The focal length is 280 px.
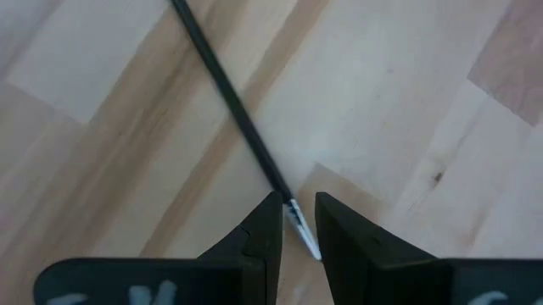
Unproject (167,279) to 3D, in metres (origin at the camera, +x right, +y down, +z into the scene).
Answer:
(-0.014, 0.017, 0.036)

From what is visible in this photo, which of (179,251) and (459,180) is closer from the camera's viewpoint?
(179,251)

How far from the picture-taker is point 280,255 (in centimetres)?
9.0

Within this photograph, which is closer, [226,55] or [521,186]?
[226,55]

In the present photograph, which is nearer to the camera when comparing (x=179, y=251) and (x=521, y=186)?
(x=179, y=251)

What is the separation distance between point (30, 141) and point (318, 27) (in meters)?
0.119

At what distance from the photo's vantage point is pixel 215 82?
0.357 ft

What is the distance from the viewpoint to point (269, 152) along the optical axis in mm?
114

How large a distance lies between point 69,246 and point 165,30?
0.294ft

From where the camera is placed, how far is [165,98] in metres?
0.107

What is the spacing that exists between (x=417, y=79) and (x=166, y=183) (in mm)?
118

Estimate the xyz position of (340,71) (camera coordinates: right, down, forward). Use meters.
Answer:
(0.029, -0.035, 0.119)

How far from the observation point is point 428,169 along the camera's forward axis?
12.6cm

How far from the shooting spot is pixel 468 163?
0.129 m

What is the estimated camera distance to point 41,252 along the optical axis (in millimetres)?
100

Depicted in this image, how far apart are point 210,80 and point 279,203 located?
56 mm

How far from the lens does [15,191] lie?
3.88 inches

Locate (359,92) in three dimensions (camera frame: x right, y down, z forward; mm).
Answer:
(38, -27, 120)

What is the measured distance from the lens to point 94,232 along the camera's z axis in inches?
4.05

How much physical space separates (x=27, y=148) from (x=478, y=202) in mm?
191

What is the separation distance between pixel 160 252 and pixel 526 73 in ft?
0.614
